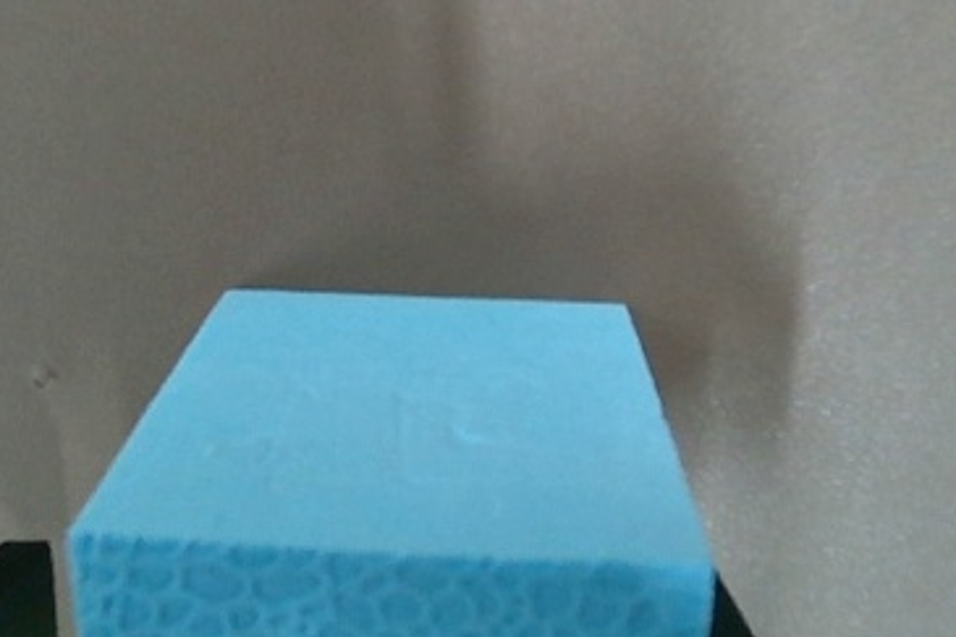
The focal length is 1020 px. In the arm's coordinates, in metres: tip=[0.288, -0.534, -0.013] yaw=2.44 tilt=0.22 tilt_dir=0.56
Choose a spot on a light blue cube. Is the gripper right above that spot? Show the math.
Light blue cube: pixel (396, 549)
Going straight down, the gripper lands at: (353, 605)
Gap right in the picture ≈ 0.014 m
Gap up in the picture ≈ 0.052 m
Picture right, in the arm's axes = (cos(yaw), sin(yaw)) = (cos(2.44), sin(2.44)) = (-0.764, 0.645)
Picture up, in the arm's axes = (-sin(yaw), cos(yaw)) = (-0.645, -0.764)
Move = gap right × picture right + gap up × picture up = 0.014 × (-0.764, 0.645) + 0.052 × (-0.645, -0.764) = (-0.044, -0.031) m
Goal = tip + move = (0.288, -0.534) + (-0.044, -0.031) = (0.244, -0.565) m
Length of the move = √((-0.044)² + (-0.031)²) = 0.054 m
Lined up (within 0.02 m)? 0.054 ≥ 0.02, so no
